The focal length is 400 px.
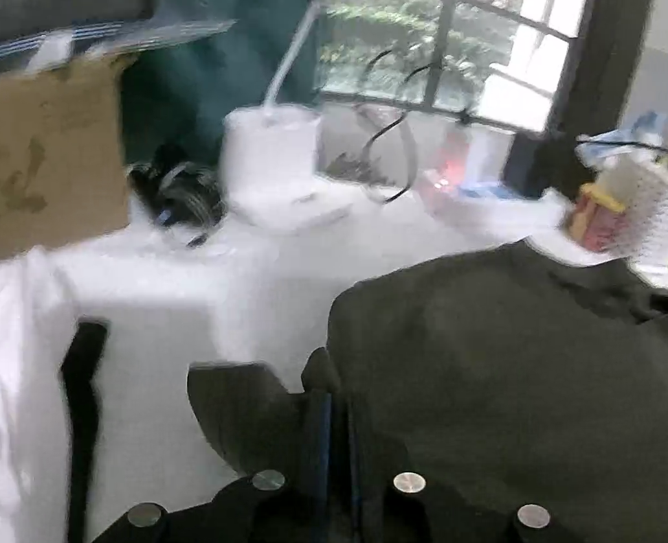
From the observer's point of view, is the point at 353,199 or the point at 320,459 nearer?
the point at 320,459

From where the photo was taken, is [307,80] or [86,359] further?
[307,80]

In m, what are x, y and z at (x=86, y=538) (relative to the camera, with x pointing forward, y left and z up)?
(0.103, 0.095, -0.098)

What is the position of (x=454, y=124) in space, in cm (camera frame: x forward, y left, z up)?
(35.9, -11.6, 14.6)

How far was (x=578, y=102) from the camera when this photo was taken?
418 mm

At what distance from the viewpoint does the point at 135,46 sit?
181 millimetres

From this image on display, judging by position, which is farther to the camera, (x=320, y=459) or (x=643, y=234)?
(x=643, y=234)

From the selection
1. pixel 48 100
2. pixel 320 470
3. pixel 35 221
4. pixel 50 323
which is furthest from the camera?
pixel 35 221

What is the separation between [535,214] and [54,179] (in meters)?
0.426

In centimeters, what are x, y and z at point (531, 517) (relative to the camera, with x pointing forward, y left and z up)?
(6.0, -3.9, -4.8)

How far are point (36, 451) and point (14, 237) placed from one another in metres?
0.163

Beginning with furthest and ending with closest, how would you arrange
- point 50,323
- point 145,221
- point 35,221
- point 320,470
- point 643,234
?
point 643,234 > point 145,221 > point 35,221 > point 50,323 > point 320,470

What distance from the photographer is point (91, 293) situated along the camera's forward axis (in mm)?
207

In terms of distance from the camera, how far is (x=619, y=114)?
401mm

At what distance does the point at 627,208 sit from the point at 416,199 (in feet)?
0.800

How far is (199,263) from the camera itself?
24.7 centimetres

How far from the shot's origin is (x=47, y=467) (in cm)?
10.9

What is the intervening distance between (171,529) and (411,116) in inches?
15.39

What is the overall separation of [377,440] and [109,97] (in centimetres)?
23.5

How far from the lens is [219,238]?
0.273m

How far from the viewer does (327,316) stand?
22.6cm

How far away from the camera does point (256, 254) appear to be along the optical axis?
0.869ft

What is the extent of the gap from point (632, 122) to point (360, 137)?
324 mm
